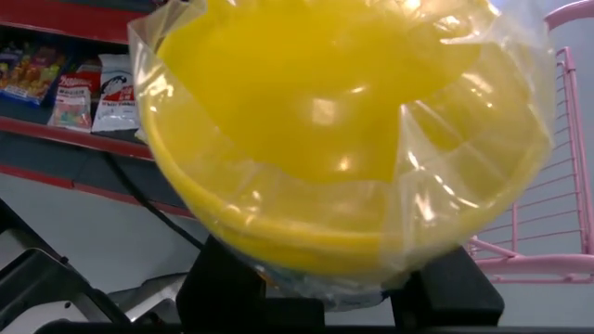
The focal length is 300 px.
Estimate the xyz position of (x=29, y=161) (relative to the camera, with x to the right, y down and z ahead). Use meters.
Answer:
(-1.120, -0.032, 1.292)

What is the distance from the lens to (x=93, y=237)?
125.6 cm

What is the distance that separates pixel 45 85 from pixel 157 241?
0.66m

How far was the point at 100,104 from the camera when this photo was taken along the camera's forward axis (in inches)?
32.12

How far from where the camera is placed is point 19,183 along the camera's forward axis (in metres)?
1.37

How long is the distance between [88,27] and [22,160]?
4.165 feet

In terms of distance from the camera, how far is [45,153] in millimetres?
1302

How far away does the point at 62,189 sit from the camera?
1.34 m

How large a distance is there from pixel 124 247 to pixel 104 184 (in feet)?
0.88

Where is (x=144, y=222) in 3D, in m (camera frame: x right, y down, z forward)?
(-0.616, 0.219, 1.258)

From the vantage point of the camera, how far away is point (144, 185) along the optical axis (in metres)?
1.22

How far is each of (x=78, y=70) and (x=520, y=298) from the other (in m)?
1.65

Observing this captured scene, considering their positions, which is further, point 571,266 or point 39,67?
point 39,67

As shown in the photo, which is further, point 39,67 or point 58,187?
point 58,187

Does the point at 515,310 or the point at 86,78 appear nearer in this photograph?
the point at 86,78

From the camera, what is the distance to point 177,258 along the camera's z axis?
119.9 cm

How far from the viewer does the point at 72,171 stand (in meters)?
1.26
